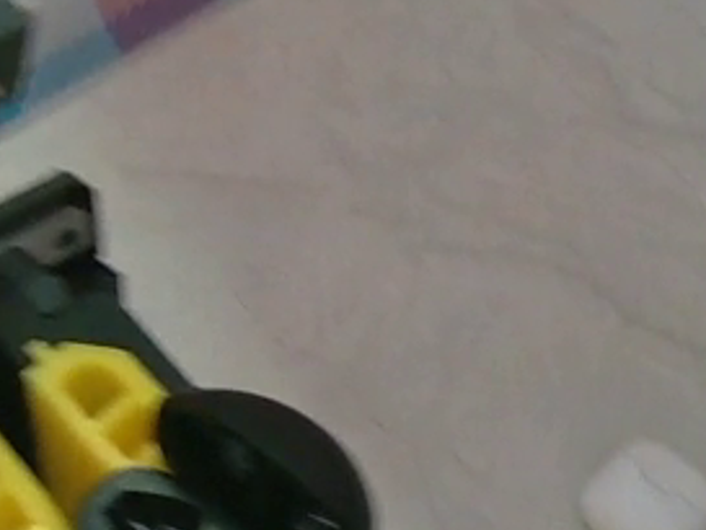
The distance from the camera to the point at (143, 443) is 189mm.
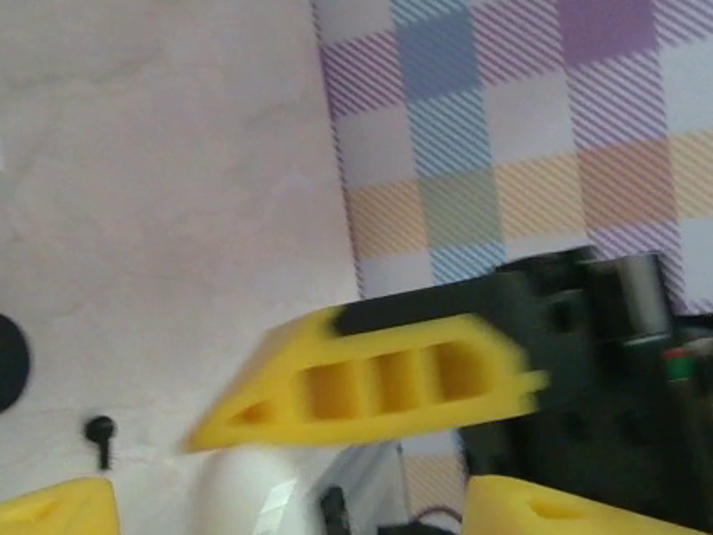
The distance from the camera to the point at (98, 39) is 396mm.
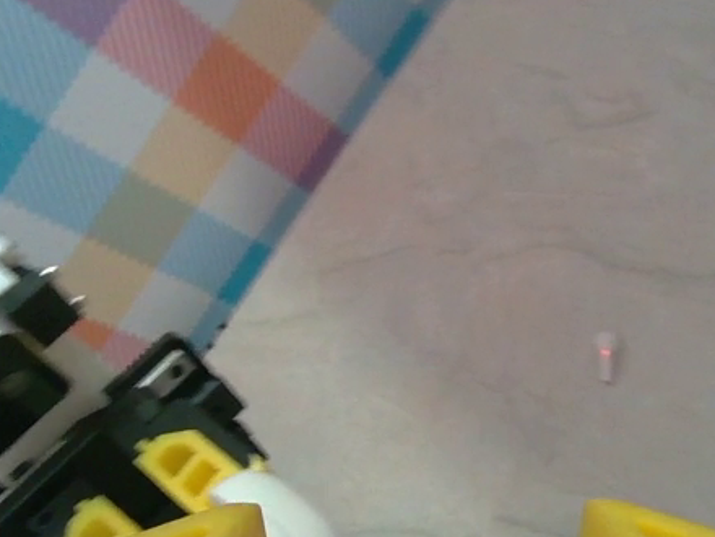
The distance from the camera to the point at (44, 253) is 703mm.
